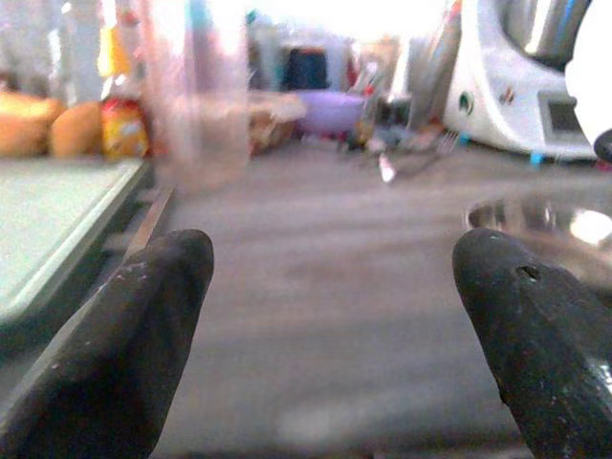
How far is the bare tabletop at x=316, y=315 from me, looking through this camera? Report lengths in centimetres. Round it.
23 centimetres

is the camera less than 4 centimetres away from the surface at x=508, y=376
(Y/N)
N

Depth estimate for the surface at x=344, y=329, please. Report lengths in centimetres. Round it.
22 centimetres

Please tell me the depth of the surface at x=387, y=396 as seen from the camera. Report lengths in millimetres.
180 millimetres

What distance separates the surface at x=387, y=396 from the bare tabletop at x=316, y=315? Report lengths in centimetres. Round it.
7 centimetres

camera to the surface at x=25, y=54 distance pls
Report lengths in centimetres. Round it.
50 centimetres

